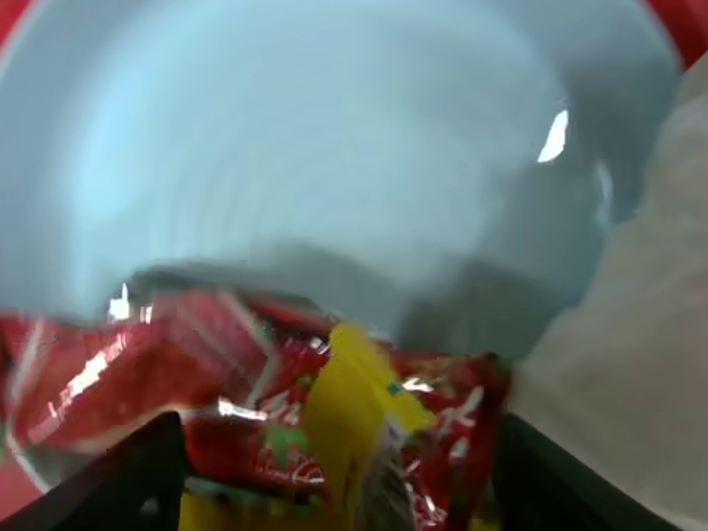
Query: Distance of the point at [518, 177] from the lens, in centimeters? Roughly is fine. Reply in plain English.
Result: The point at [518, 177] sits 14 cm from the camera.
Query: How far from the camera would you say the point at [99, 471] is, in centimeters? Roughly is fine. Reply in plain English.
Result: The estimated depth of the point at [99, 471] from the camera is 7 cm.
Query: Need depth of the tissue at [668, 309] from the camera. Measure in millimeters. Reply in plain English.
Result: From where the picture was taken, the tissue at [668, 309] is about 96 mm away.
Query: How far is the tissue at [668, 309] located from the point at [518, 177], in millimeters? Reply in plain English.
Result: The 3D distance between the tissue at [668, 309] and the point at [518, 177] comes to 59 mm.
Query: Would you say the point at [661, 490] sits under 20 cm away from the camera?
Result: yes
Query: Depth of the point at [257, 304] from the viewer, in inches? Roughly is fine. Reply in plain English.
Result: Looking through the camera, the point at [257, 304] is about 4 in away.
